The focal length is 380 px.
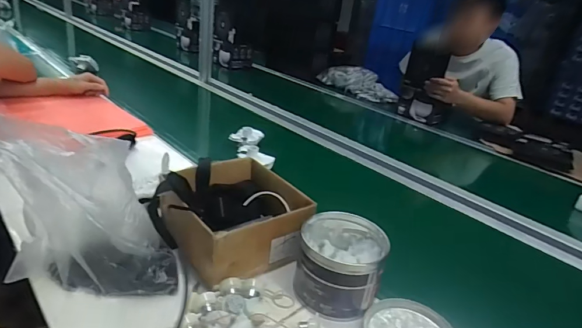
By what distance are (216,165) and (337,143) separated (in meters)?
0.573

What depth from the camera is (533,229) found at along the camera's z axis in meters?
0.896

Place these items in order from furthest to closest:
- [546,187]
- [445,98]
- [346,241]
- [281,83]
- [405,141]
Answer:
[281,83] > [405,141] > [445,98] > [546,187] > [346,241]

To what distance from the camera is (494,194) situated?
1385mm

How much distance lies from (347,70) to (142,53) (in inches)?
47.68

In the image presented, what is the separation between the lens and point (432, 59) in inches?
50.90

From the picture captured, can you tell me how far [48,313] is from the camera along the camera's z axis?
0.486m

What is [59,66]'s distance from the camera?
165.8 centimetres

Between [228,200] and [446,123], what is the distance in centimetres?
104.4

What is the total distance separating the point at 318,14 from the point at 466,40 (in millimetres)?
637

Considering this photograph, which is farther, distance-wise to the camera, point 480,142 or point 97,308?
point 480,142

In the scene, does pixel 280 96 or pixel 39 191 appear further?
pixel 280 96

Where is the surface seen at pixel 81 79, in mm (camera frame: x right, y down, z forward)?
(-636, -256, 1142)

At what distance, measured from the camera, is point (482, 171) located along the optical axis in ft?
4.705

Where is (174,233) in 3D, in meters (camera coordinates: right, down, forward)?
(-0.195, 0.117, 0.631)

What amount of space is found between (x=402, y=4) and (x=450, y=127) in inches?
51.87

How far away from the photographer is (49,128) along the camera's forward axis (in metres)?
0.585

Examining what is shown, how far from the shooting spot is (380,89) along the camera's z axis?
5.339 ft

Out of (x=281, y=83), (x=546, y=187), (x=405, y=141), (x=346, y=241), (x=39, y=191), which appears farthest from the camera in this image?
(x=281, y=83)

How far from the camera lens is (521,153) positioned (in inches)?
46.91

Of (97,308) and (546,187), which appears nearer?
(97,308)

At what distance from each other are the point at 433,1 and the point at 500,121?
46.75 inches

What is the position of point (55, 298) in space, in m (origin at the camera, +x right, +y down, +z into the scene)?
(-0.319, 0.182, 0.507)
